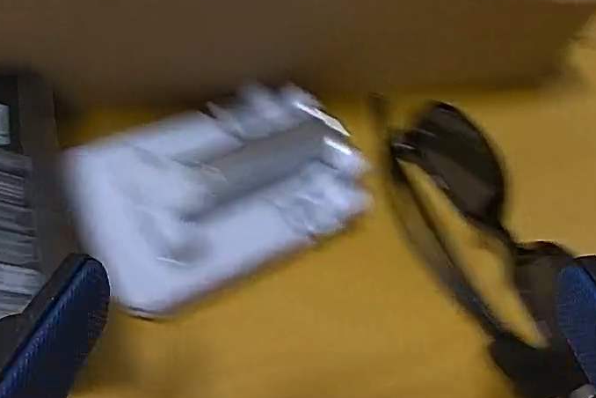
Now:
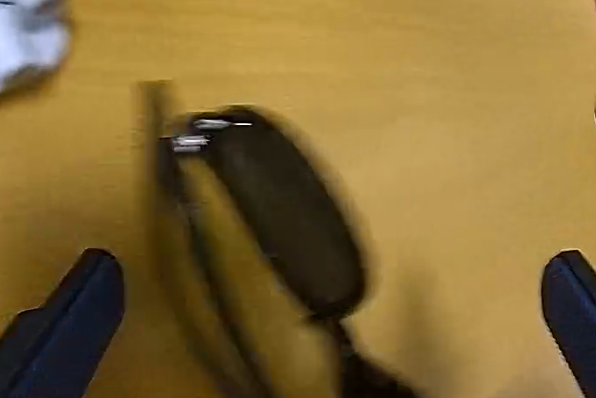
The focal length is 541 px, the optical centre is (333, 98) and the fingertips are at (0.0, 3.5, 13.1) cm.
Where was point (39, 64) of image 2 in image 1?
[364, 212]
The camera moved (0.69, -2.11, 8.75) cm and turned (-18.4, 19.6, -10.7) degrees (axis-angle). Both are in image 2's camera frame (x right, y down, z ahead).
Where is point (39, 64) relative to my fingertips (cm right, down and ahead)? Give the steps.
In image 1: (364, 212)
Lens distortion: too large to triangulate
Depth by eye: about 11.4 cm
Right of the camera: about -6.9 cm
Down from the camera: about -0.8 cm
Offset = (right, down, depth) - fingertips = (-6.9, -0.8, 11.4) - (0.0, 3.5, 13.1) = (-6.9, -4.3, -1.7) cm
Between the fingers? no
